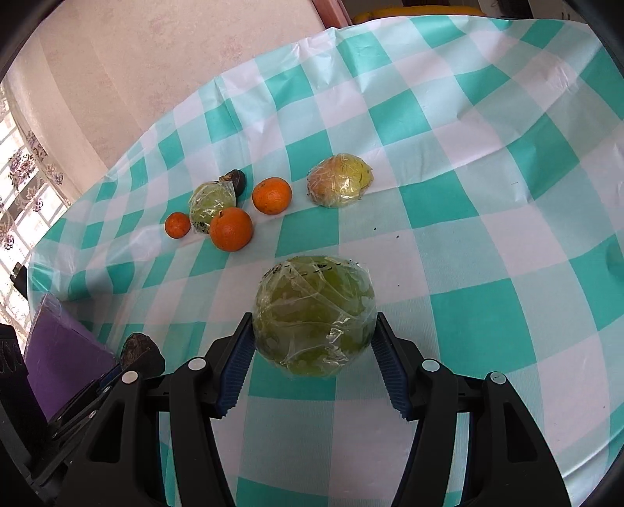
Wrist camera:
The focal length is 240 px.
So how far away from us is the point at x=153, y=147 in this picture? Tell me briefly.
Answer:
Roughly 33.3 centimeters from the viewpoint.
So how far away from us is the point at x=167, y=278 in this picture? Tell me briefly.
Answer:
Roughly 26.1 centimeters from the viewpoint.
So how far away from us is the point at x=329, y=89 in this picture? Tell me briefly.
Answer:
Roughly 25.2 centimeters from the viewpoint.
So how far away from us is the point at x=267, y=319 in this picture? Tell me briefly.
Answer:
Roughly 9.3 centimeters from the viewpoint.
So how far away from us is the point at x=314, y=303 in this picture? Tell me briefly.
Answer:
Roughly 8.9 centimeters from the viewpoint.
